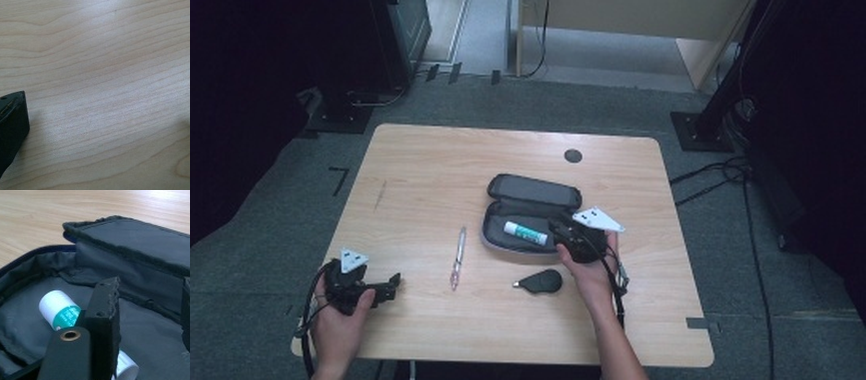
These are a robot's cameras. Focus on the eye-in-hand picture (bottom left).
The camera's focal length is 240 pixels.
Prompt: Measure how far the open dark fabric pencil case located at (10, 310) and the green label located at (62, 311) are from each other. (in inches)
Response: 2.3

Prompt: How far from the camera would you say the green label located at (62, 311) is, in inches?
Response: 7.4

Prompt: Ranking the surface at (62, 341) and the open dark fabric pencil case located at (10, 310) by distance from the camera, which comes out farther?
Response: open dark fabric pencil case located at (10, 310)

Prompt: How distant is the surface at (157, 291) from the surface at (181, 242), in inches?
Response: 2.4

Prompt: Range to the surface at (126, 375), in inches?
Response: 5.7

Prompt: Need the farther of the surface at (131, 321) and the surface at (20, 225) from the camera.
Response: surface at (20, 225)

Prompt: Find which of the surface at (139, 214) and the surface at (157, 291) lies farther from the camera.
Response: surface at (139, 214)

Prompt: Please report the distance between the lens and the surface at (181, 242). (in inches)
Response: 8.5

